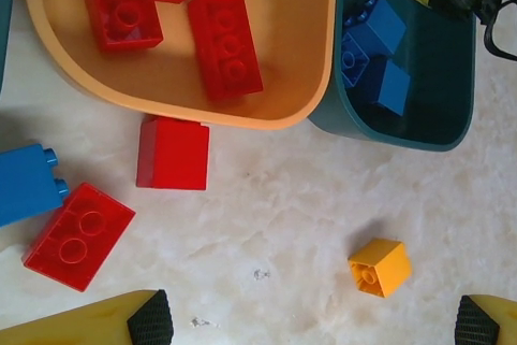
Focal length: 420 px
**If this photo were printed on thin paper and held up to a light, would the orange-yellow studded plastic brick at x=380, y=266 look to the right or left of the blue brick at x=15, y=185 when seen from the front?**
Right.

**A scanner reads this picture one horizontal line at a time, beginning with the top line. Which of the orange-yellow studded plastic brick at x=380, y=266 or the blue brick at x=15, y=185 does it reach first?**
The blue brick.

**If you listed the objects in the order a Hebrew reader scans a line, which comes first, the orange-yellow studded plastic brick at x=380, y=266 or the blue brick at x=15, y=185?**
The orange-yellow studded plastic brick.

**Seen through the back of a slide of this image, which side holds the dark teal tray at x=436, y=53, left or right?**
Left.

